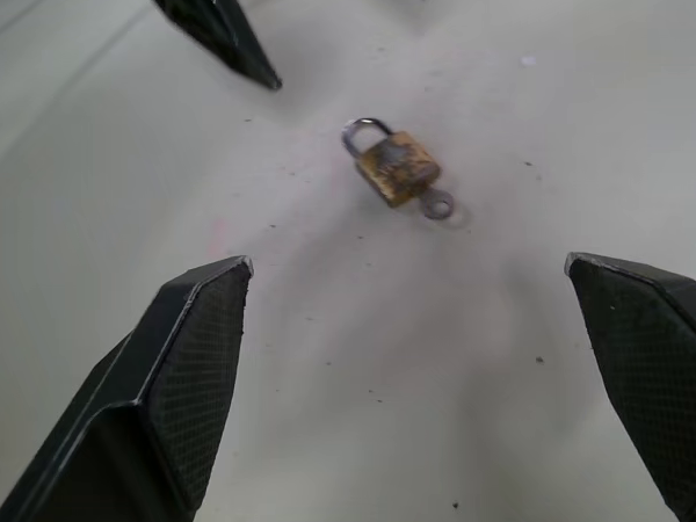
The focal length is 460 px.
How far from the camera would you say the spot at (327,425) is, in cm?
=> About 12.3 cm
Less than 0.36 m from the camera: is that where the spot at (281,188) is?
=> Yes
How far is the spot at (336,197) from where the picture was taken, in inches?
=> About 6.6 in
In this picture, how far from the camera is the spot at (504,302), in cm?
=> About 13.9 cm
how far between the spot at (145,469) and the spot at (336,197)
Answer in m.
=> About 0.120 m
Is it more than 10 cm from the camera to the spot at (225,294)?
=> No
